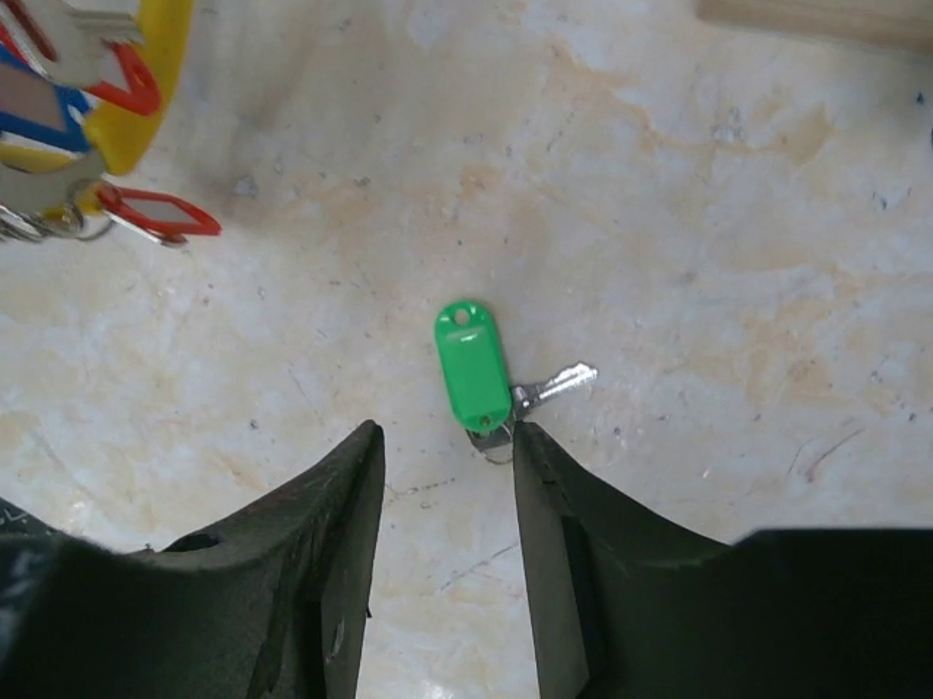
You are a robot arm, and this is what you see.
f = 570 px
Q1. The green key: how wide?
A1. 22 mm.

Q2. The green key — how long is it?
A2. 49 mm.

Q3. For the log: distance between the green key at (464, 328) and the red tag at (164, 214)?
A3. 104 mm.

